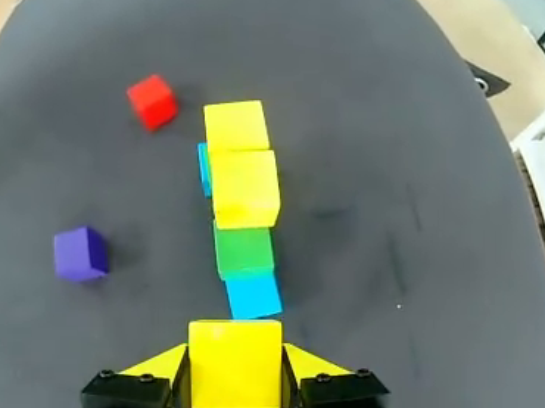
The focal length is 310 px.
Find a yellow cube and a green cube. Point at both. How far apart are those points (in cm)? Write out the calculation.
Yellow cube: at (245, 183), depth: about 14.0 cm
Green cube: at (242, 249), depth: about 16.3 cm
Offset across the image: about 3.1 cm
Depth offset = 16.3 - 14.0 = 2.3 cm
Distance = sqrt(offset across the image^2 + depth offset^2) = sqrt(3.1^2 + 2.3^2) = 3.9 cm
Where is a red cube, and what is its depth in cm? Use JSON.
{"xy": [153, 99], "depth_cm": 22.6}
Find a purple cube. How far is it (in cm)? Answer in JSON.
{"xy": [81, 259], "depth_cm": 18.9}
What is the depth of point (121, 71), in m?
0.272
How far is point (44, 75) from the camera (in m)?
0.276
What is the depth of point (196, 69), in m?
0.271
